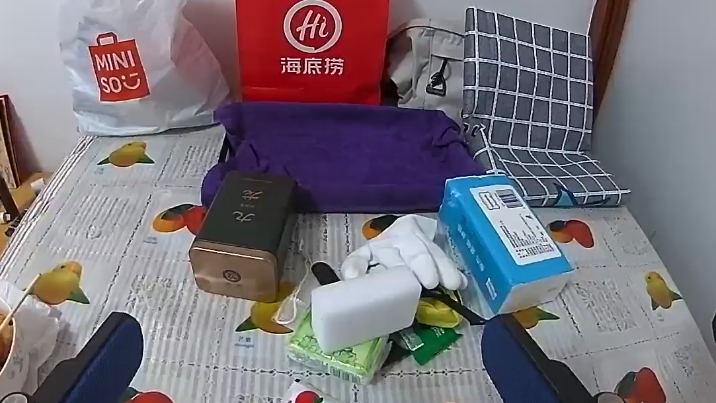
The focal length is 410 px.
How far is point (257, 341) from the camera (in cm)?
34.6
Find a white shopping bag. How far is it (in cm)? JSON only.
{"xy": [141, 70], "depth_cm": 50.1}
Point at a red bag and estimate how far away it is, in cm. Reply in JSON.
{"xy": [311, 4], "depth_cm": 54.0}
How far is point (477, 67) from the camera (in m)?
0.54
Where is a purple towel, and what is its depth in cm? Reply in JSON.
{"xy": [351, 157], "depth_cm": 56.7}
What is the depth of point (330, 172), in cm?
53.8
